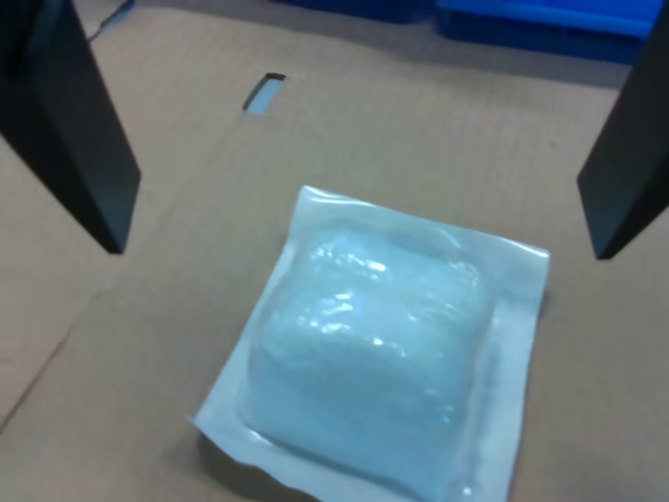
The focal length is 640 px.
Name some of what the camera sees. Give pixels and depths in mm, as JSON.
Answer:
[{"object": "cotton packet", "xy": [383, 356], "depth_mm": 132}]

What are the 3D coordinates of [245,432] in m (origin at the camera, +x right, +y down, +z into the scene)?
(-0.021, 0.042, 0.148)

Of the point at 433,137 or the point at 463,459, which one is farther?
the point at 433,137

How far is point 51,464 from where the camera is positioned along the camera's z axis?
0.485ft

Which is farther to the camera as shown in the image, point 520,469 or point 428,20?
point 428,20

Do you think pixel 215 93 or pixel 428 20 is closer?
pixel 215 93

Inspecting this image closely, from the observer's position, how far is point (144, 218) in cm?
20.2

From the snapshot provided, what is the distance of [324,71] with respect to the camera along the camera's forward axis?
10.20 inches

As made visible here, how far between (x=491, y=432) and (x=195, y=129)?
147mm

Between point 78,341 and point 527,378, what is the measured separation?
4.57 inches

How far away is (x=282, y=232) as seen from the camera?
0.198 meters

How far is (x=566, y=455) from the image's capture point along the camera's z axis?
15.0 centimetres

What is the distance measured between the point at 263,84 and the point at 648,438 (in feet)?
0.589

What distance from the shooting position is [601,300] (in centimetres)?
18.1

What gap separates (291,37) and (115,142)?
0.180 meters

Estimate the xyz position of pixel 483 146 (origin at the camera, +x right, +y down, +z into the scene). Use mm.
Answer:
(51, -36, 228)

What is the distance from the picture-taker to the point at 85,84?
10.0 centimetres

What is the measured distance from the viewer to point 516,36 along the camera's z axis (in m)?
0.276
